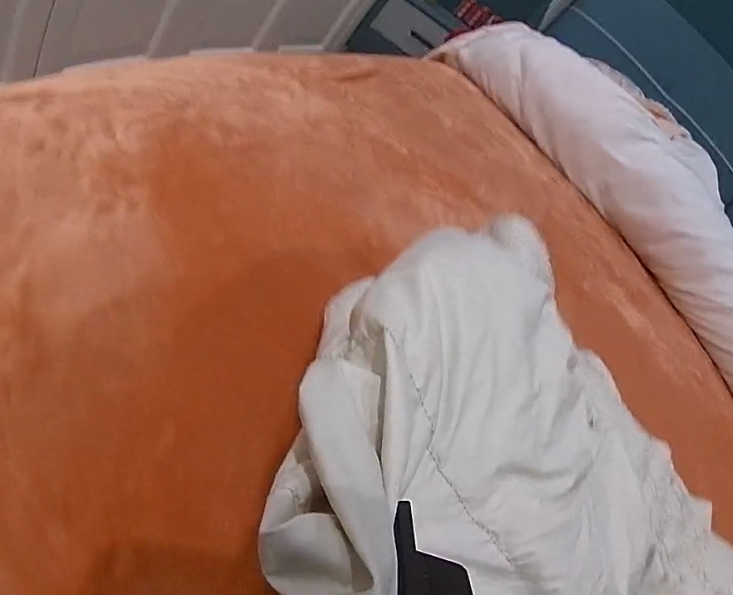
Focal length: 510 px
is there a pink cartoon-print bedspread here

Nope

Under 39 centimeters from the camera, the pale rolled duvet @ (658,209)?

Nope

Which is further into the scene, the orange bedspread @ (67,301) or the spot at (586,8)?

The spot at (586,8)

